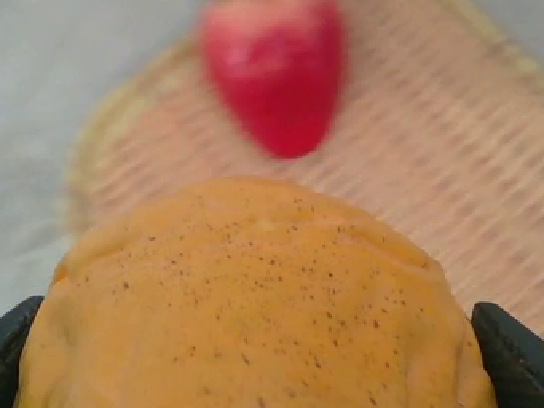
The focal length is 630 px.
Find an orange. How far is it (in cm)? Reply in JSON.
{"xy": [251, 383], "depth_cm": 6.4}
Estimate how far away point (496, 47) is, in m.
0.260
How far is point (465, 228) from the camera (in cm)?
25.1
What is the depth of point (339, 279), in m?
0.076
